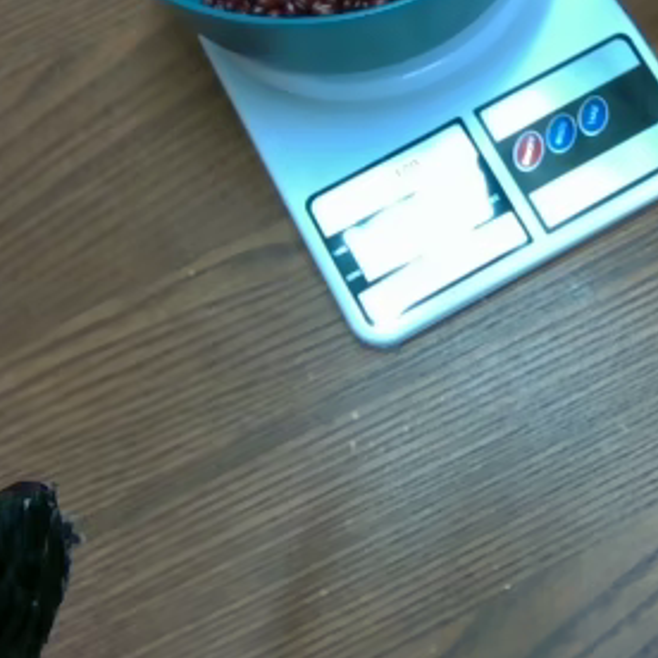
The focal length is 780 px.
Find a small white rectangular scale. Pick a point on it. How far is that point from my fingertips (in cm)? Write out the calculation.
Where the fingertips would meet: at (436, 528), depth ≈ 9.5 cm
Small white rectangular scale: at (458, 158), depth ≈ 29.3 cm
Forward = object depth - fingertip depth = 29.3 - 9.5 = 19.8 cm
Right of the fingertips ≈ 0.6 cm
Down from the fingertips ≈ -7.0 cm
Straight-line distance = sqrt(forward^2 + right^2 + down^2) = sqrt(19.8^2 + 0.6^2 + (-7.0)^2) = 21.0 cm
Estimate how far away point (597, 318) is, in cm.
29.1
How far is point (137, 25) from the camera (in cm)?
34.6
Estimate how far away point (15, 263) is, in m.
0.314
